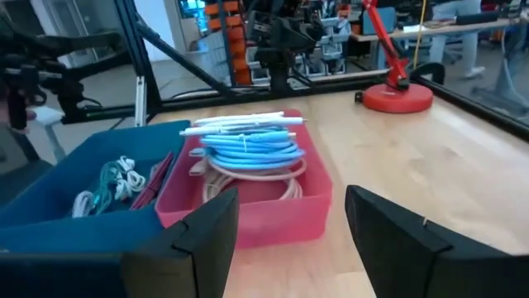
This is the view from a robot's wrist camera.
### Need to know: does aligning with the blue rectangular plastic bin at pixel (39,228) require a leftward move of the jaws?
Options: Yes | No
Yes

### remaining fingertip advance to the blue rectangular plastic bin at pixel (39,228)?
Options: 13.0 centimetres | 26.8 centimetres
13.0 centimetres

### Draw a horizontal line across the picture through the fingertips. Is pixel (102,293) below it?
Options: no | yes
yes

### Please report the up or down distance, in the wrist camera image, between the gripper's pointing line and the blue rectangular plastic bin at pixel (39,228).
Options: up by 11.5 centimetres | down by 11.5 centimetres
down by 11.5 centimetres

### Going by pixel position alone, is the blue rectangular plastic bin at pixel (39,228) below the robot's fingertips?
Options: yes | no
yes

